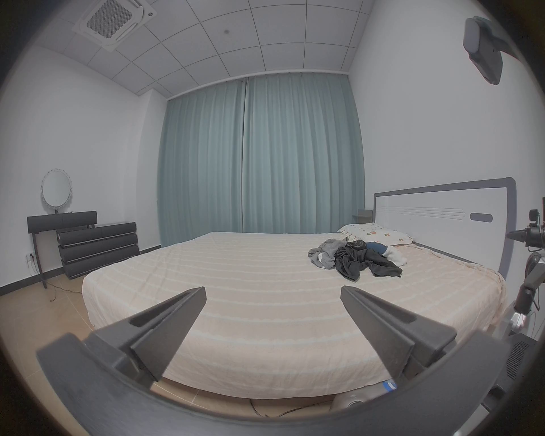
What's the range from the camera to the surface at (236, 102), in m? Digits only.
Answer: 1.901
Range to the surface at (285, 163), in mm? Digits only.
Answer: 1887
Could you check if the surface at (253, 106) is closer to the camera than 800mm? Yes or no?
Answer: No
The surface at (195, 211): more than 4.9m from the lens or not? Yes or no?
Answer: No
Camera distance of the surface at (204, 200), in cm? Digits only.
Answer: 206.9
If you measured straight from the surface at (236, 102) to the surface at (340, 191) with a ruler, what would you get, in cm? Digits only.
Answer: 208.0
